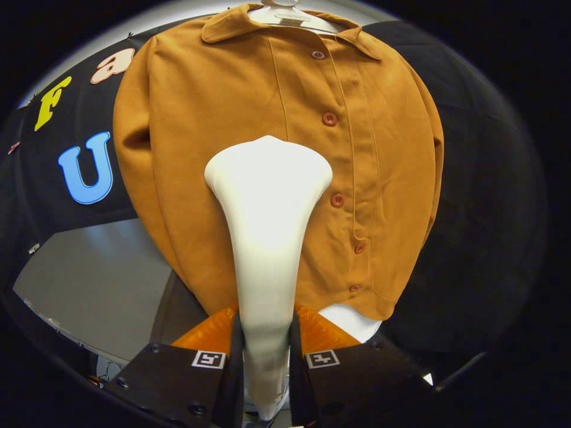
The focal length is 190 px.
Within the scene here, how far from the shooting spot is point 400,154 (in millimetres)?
210

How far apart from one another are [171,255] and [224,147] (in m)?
0.14

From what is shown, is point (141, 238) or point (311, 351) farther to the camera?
point (141, 238)

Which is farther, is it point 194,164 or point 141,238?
point 141,238

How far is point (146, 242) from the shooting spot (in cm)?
23.4

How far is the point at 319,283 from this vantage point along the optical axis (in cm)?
23.8

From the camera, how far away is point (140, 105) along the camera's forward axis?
131mm

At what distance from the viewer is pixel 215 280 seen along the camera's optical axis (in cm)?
19.4

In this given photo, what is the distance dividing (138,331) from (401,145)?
0.37 metres

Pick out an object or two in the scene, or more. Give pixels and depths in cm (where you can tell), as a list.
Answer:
- white steamer (267, 202)
- hanger (283, 13)
- brown shirt (240, 107): 15.5 cm

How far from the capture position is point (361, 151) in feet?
0.64

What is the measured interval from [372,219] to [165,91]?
290 mm

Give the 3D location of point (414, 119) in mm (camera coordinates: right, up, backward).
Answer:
(182, 150, -192)

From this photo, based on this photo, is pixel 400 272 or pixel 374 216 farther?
pixel 400 272

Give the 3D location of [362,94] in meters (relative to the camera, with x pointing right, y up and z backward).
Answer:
(0.092, 0.157, -0.170)

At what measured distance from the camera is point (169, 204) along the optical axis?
0.16 metres

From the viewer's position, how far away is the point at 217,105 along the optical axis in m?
0.15

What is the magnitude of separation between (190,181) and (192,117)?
7.3 cm
